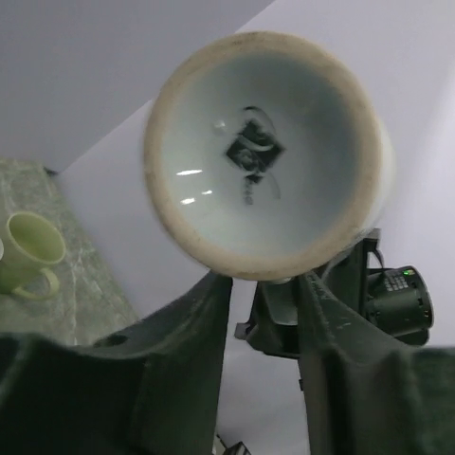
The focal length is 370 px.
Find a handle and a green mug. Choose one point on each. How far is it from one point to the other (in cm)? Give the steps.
Handle: at (54, 282), depth ≈ 51.0 cm
Green mug: at (35, 246), depth ≈ 55.0 cm
Offset across the image ≈ 7.1 cm
Depth offset = 55.0 - 51.0 = 4.0 cm
Straight-line distance = √(offset across the image² + depth offset²) = √(7.1² + 4.0²) = 8.1 cm
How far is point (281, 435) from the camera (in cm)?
77.9
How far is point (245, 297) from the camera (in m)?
0.775
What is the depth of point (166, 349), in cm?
7.0
